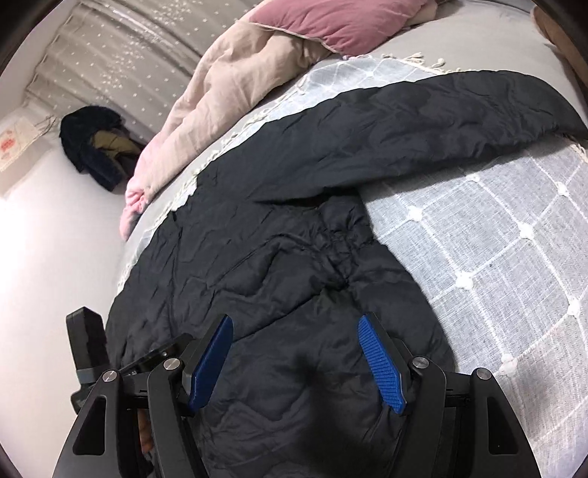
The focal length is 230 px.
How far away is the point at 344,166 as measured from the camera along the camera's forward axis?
21.6 cm

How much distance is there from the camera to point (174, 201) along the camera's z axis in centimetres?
58.8

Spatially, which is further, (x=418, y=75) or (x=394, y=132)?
(x=418, y=75)

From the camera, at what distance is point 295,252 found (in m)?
0.217

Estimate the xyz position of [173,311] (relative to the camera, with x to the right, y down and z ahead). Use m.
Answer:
(-0.189, 0.109, 0.314)

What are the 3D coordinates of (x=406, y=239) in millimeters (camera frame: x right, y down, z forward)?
(92, -1, 176)

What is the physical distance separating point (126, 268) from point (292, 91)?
0.758 metres

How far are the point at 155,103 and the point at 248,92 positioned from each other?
1596 mm

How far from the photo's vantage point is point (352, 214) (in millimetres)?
203

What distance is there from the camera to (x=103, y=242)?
4.342ft

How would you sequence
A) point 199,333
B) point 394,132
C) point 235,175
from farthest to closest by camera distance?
point 235,175 → point 199,333 → point 394,132

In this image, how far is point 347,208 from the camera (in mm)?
207

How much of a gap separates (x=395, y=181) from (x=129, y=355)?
55.1 centimetres

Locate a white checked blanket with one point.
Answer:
(503,255)

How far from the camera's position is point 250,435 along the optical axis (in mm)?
145

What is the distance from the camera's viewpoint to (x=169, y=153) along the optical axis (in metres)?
0.704

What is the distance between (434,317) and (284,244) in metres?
0.150

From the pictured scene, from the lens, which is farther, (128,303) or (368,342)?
(128,303)
